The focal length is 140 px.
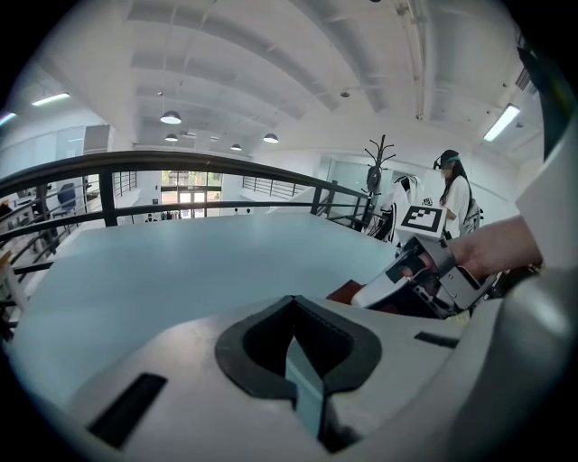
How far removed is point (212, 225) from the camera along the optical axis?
47.0cm

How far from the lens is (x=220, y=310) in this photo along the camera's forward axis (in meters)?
0.172

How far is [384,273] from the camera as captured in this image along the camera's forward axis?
0.481 feet

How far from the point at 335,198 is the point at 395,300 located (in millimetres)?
5010

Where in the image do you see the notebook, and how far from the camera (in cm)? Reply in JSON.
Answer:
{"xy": [344, 292], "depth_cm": 17.0}

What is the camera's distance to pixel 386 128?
279.1cm

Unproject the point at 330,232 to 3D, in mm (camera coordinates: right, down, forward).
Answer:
(195, 23, 638)

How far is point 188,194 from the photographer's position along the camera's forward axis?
5.489 meters

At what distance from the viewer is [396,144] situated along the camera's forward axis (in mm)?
2771

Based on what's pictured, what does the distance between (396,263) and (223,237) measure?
425mm

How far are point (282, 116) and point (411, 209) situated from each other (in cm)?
588.0

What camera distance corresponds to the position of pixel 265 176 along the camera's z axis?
79.1 cm

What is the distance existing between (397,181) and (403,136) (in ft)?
12.210

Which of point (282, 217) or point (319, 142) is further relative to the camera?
point (319, 142)

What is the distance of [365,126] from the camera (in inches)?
123.61

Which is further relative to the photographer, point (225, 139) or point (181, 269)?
point (225, 139)

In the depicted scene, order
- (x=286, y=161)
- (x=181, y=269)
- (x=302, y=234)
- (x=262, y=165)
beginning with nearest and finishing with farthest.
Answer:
(x=181, y=269) → (x=302, y=234) → (x=262, y=165) → (x=286, y=161)

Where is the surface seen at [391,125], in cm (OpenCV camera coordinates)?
(278.5, -281.4, 269.3)
